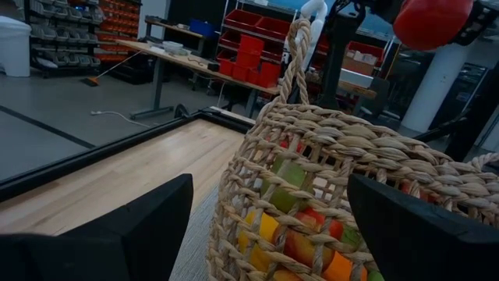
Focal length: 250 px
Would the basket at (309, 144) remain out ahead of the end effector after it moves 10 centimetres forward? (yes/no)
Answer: No
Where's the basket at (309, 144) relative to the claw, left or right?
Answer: For the basket at (309, 144), it's right.
